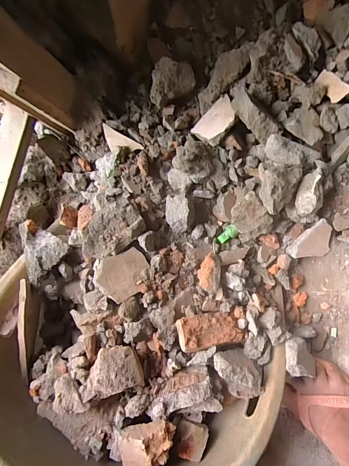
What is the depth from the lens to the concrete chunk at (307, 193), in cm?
42.2
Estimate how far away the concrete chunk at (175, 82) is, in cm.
41.6
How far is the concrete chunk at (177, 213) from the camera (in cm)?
44.8
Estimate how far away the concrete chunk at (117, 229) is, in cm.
42.3
